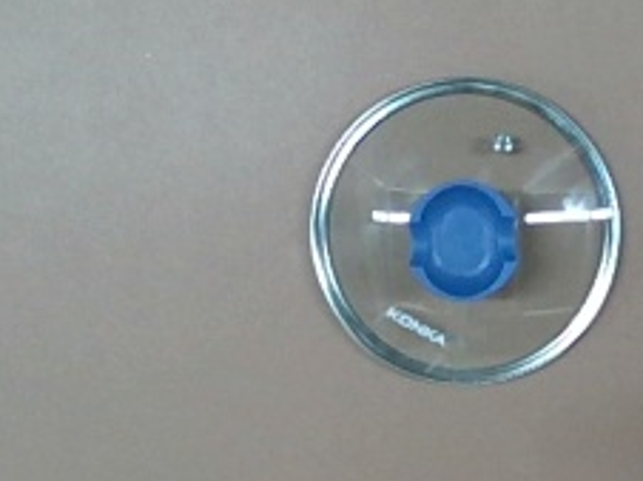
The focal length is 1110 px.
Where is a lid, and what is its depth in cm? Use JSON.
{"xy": [468, 229], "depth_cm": 56.5}
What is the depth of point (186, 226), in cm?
62.3
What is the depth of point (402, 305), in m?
0.627
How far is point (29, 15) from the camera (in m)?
0.607
